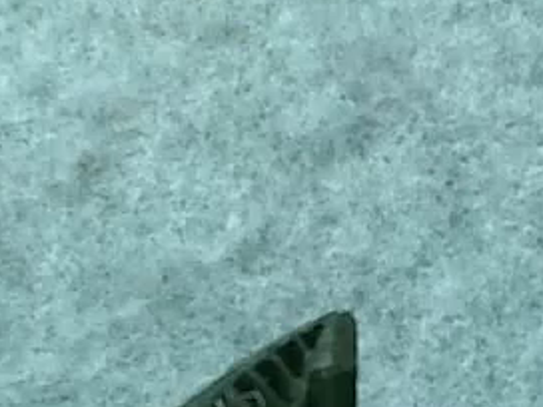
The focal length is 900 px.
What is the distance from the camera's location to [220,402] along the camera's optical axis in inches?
4.11

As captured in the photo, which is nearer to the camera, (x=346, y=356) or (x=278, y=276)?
(x=346, y=356)

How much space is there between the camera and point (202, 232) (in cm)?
16.2

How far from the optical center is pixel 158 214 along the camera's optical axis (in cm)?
16.4

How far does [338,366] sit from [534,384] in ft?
0.165

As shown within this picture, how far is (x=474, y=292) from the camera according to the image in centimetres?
14.9

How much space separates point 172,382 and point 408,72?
0.221 ft

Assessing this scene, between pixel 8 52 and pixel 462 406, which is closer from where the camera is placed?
pixel 462 406

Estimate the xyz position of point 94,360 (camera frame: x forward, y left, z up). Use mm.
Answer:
(161, 30, -27)

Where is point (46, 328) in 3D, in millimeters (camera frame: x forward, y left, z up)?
(164, 38, -21)

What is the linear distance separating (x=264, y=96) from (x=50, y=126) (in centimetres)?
3.9

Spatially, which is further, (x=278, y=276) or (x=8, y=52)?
(x=8, y=52)

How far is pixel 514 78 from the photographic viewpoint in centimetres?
15.5

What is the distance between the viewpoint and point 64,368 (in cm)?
16.2

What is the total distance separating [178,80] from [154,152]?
0.046ft

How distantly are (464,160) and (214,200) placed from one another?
45mm

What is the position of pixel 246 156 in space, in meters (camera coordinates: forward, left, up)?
(0.163, 0.004, 0.008)

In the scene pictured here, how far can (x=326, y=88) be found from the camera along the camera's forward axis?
0.532ft

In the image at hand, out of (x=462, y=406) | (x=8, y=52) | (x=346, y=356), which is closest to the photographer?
(x=346, y=356)

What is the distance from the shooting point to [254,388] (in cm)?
10.7

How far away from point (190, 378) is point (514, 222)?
2.40 inches

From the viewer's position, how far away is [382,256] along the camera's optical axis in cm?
15.4

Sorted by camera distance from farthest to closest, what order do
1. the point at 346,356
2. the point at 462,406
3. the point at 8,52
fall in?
the point at 8,52, the point at 462,406, the point at 346,356
